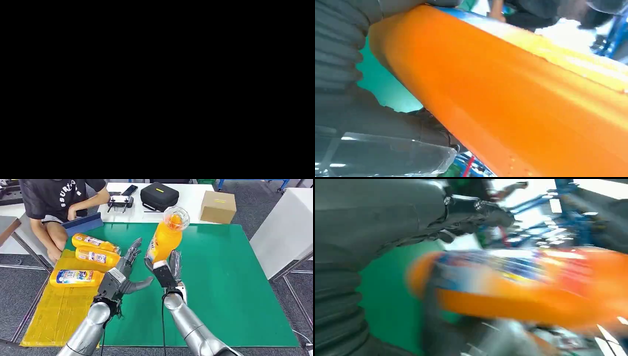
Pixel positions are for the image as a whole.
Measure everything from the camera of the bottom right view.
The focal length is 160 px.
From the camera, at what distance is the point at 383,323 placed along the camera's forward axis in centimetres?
37.1

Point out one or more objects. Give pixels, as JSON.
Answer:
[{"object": "bottle", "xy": [536, 285]}]

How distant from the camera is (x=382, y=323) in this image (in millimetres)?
368
